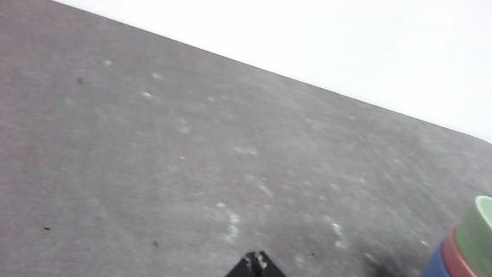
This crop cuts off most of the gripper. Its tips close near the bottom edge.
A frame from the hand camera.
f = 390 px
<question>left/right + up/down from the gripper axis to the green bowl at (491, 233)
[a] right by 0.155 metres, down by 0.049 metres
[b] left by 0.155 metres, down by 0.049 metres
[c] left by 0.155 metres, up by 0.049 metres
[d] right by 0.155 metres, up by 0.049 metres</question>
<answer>[a] right by 0.155 metres, down by 0.049 metres</answer>
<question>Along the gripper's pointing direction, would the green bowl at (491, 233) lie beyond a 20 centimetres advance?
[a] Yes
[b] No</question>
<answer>[b] No</answer>
